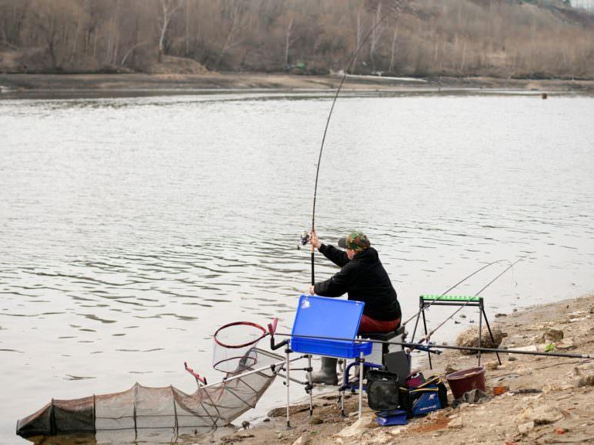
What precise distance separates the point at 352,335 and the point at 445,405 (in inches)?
34.2

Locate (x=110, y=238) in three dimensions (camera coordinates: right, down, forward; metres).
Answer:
(-3.38, 0.29, 15.34)

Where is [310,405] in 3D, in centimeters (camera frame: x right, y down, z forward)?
(11, 145, 671)

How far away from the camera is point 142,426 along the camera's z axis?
22.6 feet

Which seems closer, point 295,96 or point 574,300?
point 574,300

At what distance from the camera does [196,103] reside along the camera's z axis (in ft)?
176

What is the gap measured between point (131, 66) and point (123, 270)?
60.9 metres

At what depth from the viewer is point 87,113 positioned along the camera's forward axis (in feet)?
146

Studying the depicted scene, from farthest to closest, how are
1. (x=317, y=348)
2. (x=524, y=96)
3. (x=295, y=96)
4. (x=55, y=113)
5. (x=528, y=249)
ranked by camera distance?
(x=524, y=96) → (x=295, y=96) → (x=55, y=113) → (x=528, y=249) → (x=317, y=348)

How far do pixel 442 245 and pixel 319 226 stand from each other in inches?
106

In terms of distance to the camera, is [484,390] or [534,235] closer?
[484,390]

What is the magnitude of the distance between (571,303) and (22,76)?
55907 mm

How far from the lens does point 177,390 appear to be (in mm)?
7020

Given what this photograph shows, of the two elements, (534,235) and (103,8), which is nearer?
(534,235)

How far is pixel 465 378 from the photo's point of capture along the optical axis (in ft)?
20.6

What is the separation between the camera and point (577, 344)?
794 centimetres

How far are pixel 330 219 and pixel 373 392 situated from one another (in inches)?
463

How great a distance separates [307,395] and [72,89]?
184 feet

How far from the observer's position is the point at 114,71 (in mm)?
67333

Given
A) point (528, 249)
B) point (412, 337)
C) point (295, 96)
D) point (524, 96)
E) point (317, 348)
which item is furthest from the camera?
point (524, 96)

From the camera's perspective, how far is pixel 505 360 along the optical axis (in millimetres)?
7821

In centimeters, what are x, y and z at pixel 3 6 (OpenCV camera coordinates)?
(-2379, -1752, 6849)

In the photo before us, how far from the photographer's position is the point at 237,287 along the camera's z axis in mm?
11722
